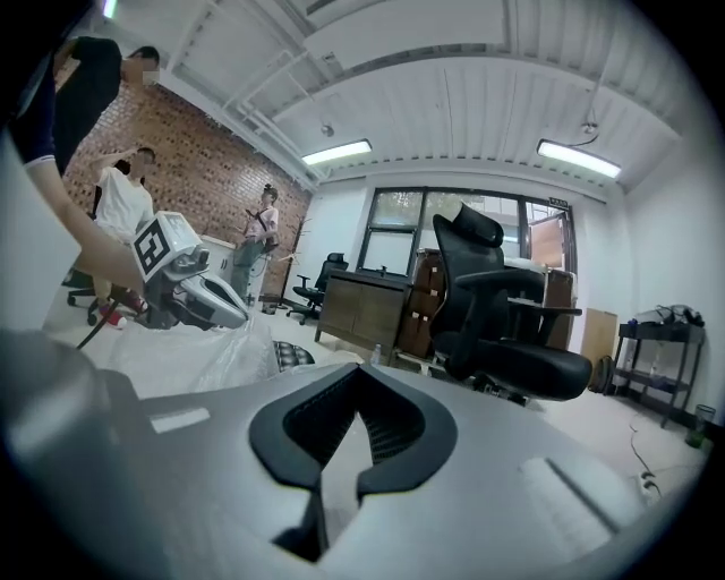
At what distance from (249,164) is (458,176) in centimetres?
330.3

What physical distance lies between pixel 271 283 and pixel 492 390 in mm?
3093

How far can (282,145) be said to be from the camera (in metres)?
2.207

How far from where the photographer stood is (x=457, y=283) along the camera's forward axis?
1.497ft

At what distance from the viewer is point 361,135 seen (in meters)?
2.157

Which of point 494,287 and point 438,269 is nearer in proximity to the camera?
point 494,287

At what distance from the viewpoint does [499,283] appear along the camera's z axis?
32.0cm

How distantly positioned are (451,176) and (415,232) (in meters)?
1.093

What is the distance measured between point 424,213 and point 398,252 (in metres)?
0.798

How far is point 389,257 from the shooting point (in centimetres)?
280.2

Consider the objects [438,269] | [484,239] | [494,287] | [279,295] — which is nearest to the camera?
[494,287]

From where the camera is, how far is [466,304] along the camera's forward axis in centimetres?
61.6

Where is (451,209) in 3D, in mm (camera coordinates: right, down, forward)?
(1486, -1224, 2474)

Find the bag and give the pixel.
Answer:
(187, 355)

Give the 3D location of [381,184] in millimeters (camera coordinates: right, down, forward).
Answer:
(391, -1890, 2958)

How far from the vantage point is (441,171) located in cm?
227.7

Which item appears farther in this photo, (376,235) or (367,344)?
(376,235)

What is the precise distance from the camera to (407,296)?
1347 mm
